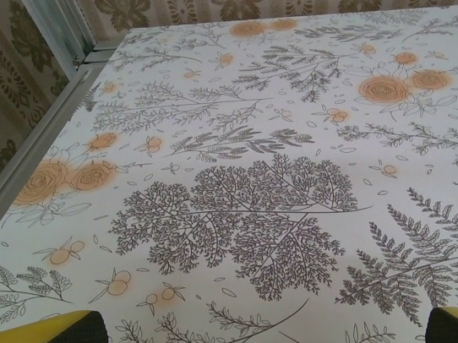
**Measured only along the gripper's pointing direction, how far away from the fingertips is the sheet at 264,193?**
128 millimeters

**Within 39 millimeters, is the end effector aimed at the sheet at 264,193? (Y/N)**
Y

